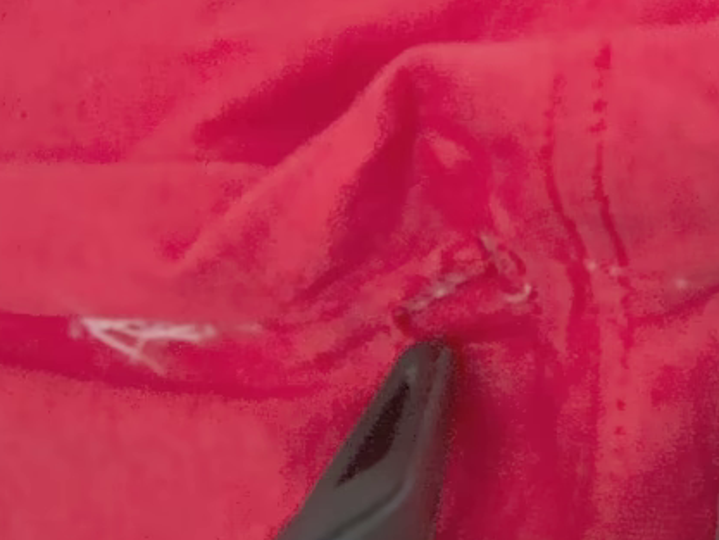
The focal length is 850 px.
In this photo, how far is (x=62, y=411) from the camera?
0.417 feet

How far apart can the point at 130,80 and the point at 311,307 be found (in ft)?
0.149

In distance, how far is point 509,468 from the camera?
0.333 ft

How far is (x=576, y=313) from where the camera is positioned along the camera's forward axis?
97 millimetres

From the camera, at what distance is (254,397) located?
11.7 centimetres

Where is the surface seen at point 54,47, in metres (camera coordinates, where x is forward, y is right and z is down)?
(0.138, -0.043, -0.032)

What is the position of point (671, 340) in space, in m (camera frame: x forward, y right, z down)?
(0.091, 0.035, 0.008)

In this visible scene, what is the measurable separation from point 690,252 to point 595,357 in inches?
0.67

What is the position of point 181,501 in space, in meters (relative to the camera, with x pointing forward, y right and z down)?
(0.117, -0.022, 0.030)

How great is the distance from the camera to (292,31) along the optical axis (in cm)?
12.2

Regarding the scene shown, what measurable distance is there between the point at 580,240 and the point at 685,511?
3.4 cm

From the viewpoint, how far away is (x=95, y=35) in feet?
0.445

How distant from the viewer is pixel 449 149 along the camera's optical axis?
10.0 centimetres

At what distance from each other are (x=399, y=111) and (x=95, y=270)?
4.6cm

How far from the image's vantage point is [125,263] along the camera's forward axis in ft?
0.389

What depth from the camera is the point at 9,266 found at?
0.126 m

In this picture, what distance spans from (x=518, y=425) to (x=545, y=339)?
11mm
